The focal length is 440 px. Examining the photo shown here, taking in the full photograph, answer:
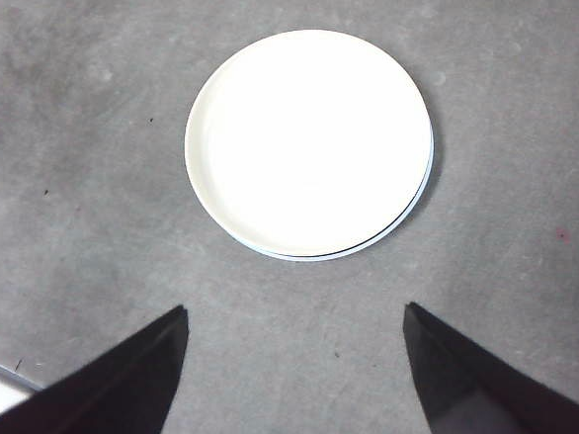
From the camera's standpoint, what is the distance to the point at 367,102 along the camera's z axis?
0.400 meters

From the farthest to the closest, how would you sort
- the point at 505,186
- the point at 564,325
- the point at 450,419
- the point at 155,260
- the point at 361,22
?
the point at 361,22 → the point at 155,260 → the point at 505,186 → the point at 564,325 → the point at 450,419

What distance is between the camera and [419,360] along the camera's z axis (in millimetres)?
108

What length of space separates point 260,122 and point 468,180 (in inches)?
7.42

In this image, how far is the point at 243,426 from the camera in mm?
330

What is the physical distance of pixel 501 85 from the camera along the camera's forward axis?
0.390 m

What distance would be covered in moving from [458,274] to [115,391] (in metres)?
0.305

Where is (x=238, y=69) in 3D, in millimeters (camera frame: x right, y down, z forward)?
(-48, -139, 421)

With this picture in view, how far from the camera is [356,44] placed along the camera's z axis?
0.399 metres

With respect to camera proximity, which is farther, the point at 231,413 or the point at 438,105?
the point at 438,105

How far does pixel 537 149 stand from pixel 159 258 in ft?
1.083

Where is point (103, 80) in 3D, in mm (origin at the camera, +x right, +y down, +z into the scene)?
(-193, -141, 465)

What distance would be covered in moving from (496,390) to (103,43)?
0.518 metres

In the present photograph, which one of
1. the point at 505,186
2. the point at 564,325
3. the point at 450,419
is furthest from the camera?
the point at 505,186

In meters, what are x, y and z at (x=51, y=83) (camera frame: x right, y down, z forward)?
(-0.252, -0.142, 0.476)

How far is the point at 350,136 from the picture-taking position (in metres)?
0.396

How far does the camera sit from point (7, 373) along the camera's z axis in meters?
0.377

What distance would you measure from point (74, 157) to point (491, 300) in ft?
1.292

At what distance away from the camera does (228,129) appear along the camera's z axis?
410 millimetres

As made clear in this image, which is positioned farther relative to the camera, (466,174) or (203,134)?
(203,134)

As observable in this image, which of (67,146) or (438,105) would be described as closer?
(438,105)

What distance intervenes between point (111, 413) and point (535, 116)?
1.303 feet

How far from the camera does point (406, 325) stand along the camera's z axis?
120 millimetres
